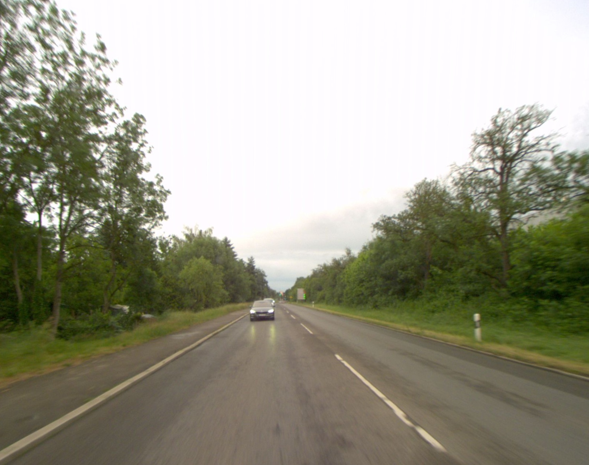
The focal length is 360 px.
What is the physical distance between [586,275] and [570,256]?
8.35ft

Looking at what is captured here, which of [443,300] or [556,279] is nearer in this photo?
[556,279]

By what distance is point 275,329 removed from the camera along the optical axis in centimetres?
1852

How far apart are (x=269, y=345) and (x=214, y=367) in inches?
153

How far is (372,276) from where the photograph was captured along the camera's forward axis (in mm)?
38540

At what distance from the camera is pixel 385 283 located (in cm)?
3392

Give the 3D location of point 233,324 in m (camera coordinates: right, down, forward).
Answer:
(-3.90, 5.78, 21.52)

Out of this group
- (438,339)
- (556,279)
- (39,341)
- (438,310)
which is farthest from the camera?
(438,310)

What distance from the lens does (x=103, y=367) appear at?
7.78 meters

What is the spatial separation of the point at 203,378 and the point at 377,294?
98.1 ft

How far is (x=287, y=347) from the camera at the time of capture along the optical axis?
11.4 metres

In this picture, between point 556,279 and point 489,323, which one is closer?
point 556,279

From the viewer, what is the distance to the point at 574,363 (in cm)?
911

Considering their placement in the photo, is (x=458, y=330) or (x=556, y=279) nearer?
(x=556, y=279)

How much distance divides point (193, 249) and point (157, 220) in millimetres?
35273

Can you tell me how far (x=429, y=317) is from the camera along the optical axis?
20.5 metres

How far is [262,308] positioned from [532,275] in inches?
626

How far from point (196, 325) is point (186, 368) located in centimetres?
1273

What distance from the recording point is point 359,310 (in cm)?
3696

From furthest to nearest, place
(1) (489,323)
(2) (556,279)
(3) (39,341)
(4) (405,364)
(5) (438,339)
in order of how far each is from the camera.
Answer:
1. (1) (489,323)
2. (2) (556,279)
3. (5) (438,339)
4. (3) (39,341)
5. (4) (405,364)

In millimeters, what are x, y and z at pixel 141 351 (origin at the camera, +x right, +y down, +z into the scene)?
(-4854, 3716, 10466)

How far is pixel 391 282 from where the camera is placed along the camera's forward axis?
112 ft

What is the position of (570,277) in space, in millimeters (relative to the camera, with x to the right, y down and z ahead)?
(10038, 1742, 13793)
